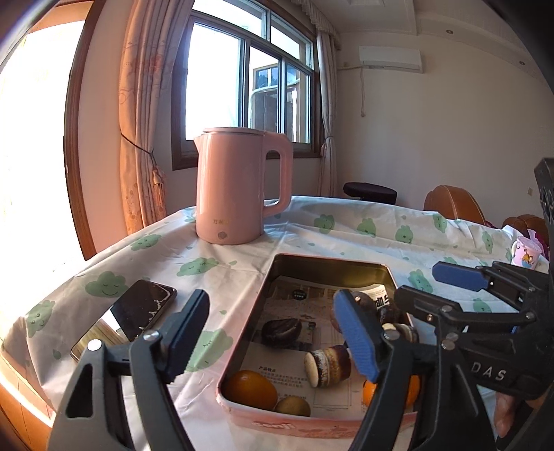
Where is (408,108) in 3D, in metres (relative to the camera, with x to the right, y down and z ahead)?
(1.588, -1.484, 1.723)

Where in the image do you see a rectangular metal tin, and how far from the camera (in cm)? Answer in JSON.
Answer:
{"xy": [332, 269], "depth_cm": 26.4}

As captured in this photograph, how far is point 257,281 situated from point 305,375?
15.3 cm

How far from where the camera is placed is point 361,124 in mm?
2129

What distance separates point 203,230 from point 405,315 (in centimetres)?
35.5

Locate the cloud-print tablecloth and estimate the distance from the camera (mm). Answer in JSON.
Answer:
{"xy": [346, 229], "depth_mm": 425}

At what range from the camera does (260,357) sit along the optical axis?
0.17 meters

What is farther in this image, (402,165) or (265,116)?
(402,165)

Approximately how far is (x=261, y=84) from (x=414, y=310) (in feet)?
6.16

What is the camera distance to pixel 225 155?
1.102 feet

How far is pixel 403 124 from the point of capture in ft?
6.03

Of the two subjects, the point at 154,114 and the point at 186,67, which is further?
the point at 186,67

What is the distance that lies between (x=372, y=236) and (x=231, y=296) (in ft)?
1.00

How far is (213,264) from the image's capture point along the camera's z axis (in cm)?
32.5

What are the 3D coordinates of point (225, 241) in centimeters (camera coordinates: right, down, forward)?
(-8.4, 0.7, 38.5)

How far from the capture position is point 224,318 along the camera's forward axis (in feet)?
0.72

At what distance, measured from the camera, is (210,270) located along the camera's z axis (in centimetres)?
30.9

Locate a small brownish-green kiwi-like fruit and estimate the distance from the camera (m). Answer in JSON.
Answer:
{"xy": [294, 406], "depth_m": 0.109}

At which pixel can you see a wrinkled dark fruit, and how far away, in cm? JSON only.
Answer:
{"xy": [281, 331], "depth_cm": 17.3}

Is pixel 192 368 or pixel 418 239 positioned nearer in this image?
pixel 192 368

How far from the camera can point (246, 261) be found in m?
0.34

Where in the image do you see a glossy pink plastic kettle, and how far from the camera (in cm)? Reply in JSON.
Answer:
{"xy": [238, 187], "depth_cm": 36.5}
